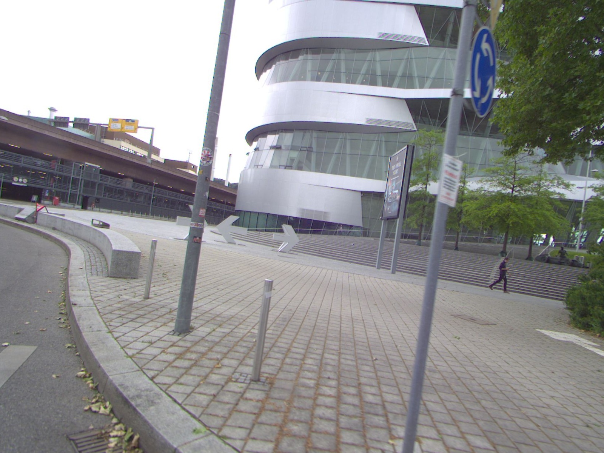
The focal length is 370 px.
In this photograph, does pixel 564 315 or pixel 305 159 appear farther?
pixel 305 159

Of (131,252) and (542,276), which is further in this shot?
(542,276)

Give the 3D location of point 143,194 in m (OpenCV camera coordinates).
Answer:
(-33.19, -6.31, 80.06)

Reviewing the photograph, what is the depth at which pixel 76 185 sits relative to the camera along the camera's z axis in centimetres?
6449

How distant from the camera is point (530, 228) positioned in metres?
33.1

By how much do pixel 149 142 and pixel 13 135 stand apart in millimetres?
24328

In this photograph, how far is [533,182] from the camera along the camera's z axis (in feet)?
105

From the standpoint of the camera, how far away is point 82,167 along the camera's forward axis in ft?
212

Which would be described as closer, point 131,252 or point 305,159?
point 131,252

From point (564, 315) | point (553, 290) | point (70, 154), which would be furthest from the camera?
point (70, 154)

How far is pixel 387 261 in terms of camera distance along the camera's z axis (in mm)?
26633

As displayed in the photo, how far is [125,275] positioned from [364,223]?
57.6 meters

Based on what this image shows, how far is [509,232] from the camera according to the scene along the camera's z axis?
34.6 metres

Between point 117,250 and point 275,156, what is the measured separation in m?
60.5

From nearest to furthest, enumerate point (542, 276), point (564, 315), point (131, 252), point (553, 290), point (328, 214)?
point (131, 252) < point (564, 315) < point (553, 290) < point (542, 276) < point (328, 214)

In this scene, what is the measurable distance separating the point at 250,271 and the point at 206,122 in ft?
23.0

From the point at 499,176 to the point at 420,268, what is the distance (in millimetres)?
13879

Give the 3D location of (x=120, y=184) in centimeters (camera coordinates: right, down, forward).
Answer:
(-3853, -851, 8174)

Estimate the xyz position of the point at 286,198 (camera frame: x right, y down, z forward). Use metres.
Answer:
(-2.56, -4.61, 64.64)

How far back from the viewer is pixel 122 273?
7264mm

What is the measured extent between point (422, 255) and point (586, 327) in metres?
21.5

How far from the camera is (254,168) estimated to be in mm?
70082

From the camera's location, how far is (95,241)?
37.6 ft
